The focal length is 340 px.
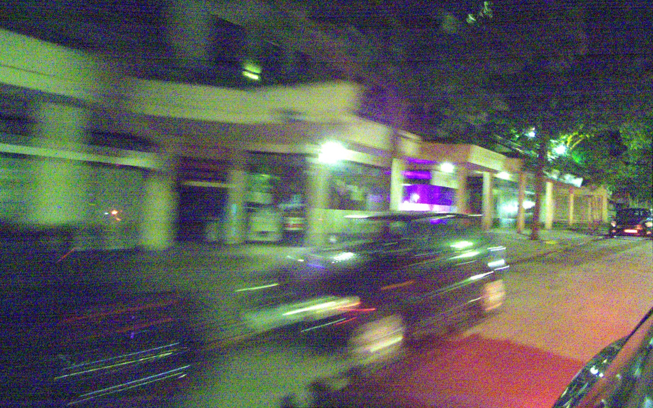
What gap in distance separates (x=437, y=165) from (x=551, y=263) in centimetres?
638

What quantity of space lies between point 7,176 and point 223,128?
376 centimetres

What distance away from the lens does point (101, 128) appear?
652 centimetres

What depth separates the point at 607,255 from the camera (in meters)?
9.89

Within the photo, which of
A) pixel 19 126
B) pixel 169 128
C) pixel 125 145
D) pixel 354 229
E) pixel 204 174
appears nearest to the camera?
pixel 354 229

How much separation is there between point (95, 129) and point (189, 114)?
1.85m

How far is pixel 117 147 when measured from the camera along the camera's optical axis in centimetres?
690

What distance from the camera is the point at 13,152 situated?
5.78 m

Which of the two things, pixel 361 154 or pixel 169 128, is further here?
pixel 361 154

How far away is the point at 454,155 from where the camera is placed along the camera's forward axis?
39.1 ft

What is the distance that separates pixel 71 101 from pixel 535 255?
37.7ft

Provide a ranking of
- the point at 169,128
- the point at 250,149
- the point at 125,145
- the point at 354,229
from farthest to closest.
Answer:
the point at 250,149
the point at 169,128
the point at 125,145
the point at 354,229

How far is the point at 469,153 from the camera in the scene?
38.7ft

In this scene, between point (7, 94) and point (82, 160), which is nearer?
point (7, 94)

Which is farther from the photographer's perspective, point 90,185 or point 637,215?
point 637,215

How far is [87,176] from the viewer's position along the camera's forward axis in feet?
21.6

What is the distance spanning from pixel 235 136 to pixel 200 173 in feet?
11.4

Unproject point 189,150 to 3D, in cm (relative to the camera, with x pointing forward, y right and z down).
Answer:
(990, -388, -141)

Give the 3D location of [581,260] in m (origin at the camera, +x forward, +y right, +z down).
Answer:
(9.06, 6.96, 1.56)

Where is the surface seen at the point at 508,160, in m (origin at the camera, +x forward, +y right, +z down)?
(15.55, 8.60, -1.77)

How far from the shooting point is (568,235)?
1521 centimetres

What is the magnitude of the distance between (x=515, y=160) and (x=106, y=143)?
52.2 feet

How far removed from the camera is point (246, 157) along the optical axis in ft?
32.8
